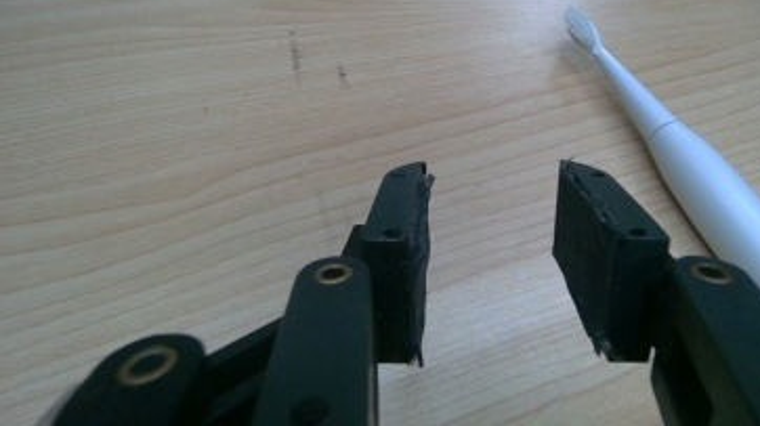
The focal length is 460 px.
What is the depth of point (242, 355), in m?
0.065
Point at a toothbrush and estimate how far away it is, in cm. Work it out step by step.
Pixel: (693, 164)
Endpoints: (689, 217), (738, 174)
Span in pixels = sqrt((738 - 689)^2 + (217 - 174)^2) = 65 px
Physical span ≈ 2.5 cm
Depth = focal length * physical span / span in pixels = 460 * 2.5 / 65 = 17.7 cm
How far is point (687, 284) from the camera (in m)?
0.067
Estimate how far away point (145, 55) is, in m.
0.221
